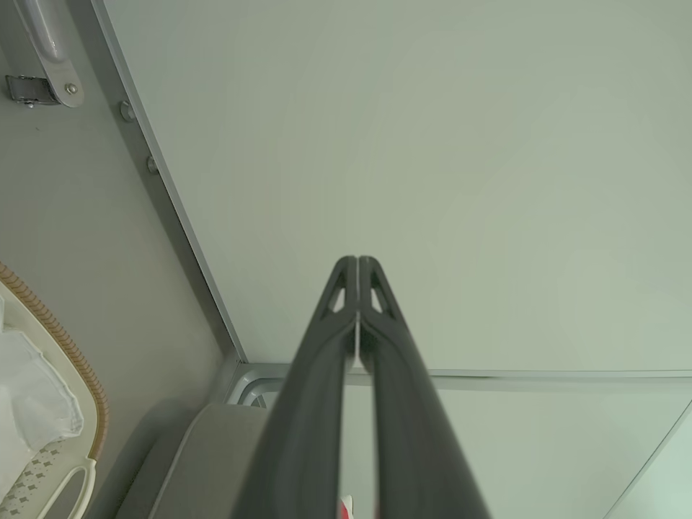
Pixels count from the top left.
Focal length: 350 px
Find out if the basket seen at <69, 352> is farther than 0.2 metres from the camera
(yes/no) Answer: yes
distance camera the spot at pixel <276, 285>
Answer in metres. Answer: 0.766 metres
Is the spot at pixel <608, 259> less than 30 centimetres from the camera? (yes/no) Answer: no
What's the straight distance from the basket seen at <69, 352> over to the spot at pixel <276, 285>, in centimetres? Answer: 41.8 centimetres
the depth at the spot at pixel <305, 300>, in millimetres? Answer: 781 millimetres
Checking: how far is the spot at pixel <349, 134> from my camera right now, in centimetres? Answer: 55.8 centimetres
